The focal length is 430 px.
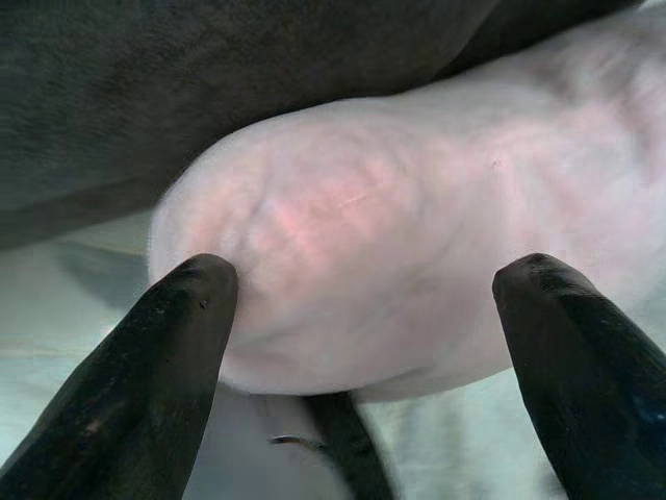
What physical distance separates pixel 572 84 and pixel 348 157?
0.434 feet

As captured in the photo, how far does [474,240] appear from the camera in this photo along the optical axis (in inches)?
5.65

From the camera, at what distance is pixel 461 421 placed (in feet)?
1.66

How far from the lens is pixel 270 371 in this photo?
0.13m

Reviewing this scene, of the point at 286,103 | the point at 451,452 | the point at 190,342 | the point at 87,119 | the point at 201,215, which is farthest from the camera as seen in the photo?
the point at 451,452

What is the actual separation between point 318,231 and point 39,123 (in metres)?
0.10

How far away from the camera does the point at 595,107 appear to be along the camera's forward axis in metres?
0.18

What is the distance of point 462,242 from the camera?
14.1cm

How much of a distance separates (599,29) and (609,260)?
0.14 m

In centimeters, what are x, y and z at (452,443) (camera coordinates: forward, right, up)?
(50.8, 14.1, -23.9)

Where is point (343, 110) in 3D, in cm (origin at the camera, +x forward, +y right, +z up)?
(14.4, 0.3, 4.6)

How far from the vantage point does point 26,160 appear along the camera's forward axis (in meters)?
0.15

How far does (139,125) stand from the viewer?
0.15 meters

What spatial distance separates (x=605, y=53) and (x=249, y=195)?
19.5cm

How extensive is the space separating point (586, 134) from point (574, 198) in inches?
1.19

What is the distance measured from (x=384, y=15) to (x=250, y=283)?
0.10m

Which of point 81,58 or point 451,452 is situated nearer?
point 81,58

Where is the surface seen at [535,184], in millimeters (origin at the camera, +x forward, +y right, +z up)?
(157, 75, 23)

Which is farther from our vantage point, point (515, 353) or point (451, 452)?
point (451, 452)

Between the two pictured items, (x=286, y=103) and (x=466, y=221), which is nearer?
(x=466, y=221)

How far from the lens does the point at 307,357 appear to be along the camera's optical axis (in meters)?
0.13

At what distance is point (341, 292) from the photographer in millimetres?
118

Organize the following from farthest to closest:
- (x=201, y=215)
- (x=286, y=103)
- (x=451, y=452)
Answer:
1. (x=451, y=452)
2. (x=286, y=103)
3. (x=201, y=215)
